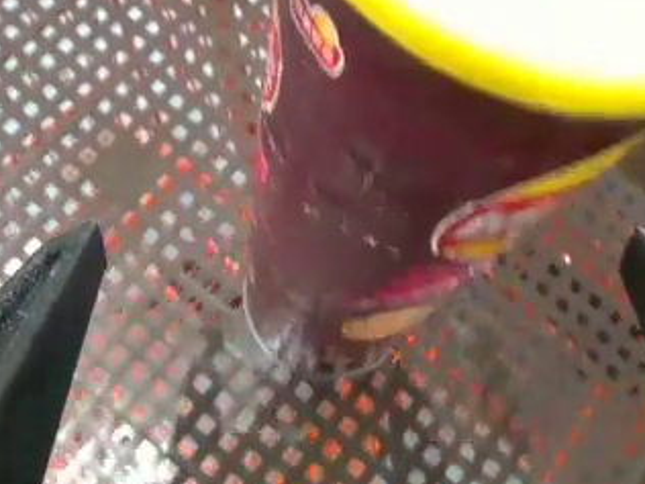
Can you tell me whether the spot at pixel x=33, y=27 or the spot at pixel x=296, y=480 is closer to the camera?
the spot at pixel x=296, y=480

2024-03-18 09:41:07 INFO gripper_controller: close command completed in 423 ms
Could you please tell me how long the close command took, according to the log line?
It took 423 ms.

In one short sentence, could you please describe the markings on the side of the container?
The dark purple side has red and yellow markings with pale outlines.

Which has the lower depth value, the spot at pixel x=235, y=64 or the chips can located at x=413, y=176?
the chips can located at x=413, y=176

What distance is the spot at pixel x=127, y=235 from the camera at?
10.9 in

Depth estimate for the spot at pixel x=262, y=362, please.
10.5 in

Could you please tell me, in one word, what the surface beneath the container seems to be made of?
Metal

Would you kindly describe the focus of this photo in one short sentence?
The photo is rather blurry and lacks fine detail.

